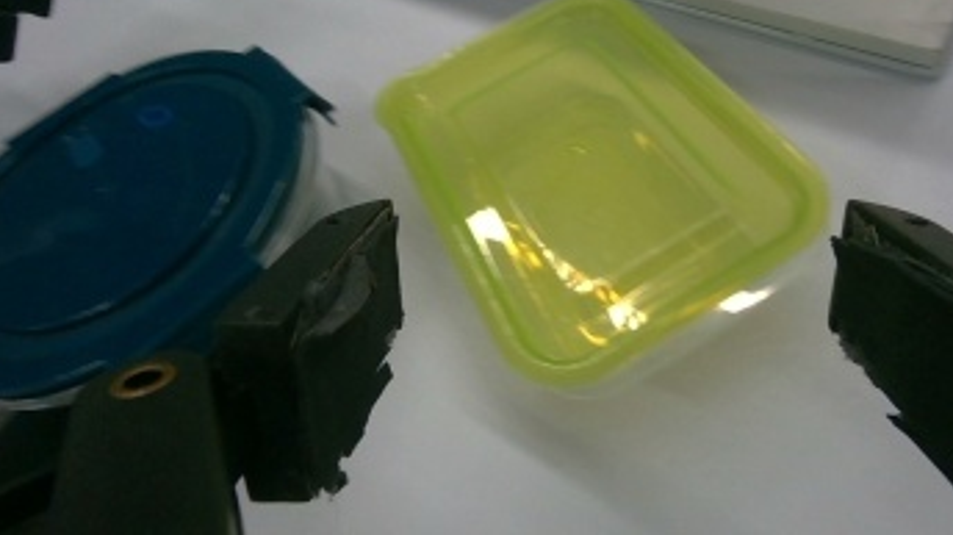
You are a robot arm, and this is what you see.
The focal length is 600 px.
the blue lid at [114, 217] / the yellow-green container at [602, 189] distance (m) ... 0.170
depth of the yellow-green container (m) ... 0.205
